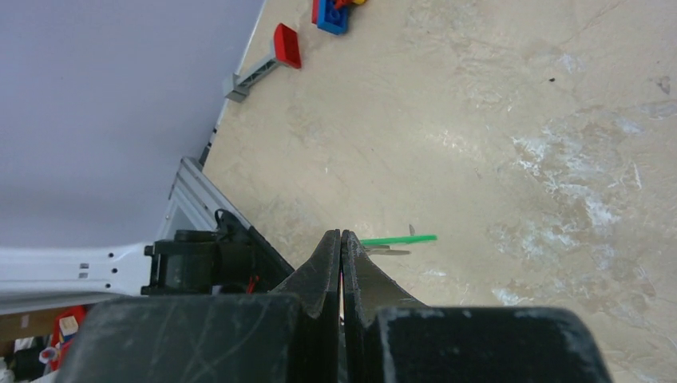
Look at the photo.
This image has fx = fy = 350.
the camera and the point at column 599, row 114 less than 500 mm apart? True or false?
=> true
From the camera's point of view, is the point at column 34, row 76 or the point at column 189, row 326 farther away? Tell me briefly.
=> The point at column 34, row 76 is further.
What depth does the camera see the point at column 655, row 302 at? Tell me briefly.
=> About 248 mm.
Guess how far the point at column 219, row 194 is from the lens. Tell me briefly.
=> I'd say 611 mm.
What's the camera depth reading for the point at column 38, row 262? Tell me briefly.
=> Around 365 mm.
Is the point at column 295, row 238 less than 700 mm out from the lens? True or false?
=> true
